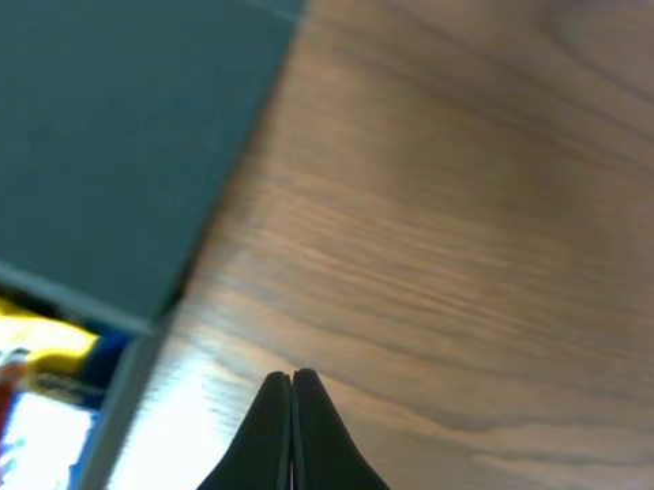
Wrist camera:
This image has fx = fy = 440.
[INFO] measured depth of pixel (x=271, y=462) (inches): 2.4
[INFO] pixel (x=98, y=168) camera distance (inches): 7.1
[INFO] direct distance pixel (x=158, y=29)–pixel (x=98, y=168) (inches): 3.3
[INFO] viewer distance to pixel (x=188, y=185) (inches): 7.5
